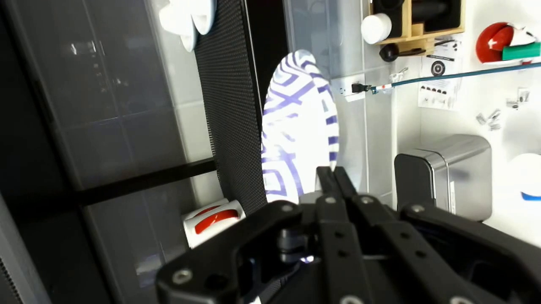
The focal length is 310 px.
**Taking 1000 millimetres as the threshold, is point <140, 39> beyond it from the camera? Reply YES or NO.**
NO.

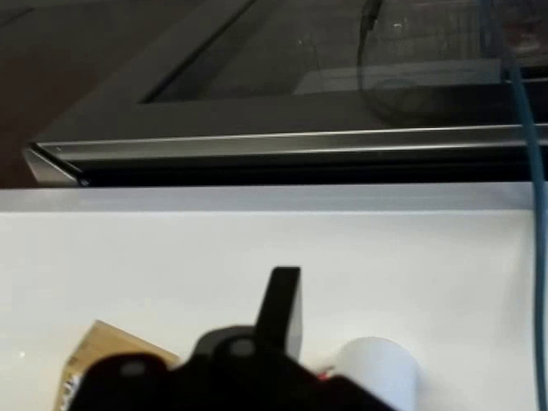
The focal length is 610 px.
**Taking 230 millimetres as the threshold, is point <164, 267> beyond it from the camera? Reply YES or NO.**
YES.

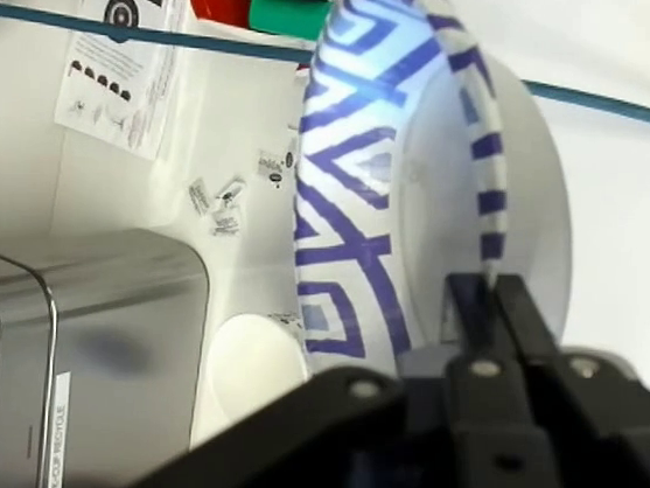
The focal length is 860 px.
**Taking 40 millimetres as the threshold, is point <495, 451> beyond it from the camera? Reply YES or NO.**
YES.

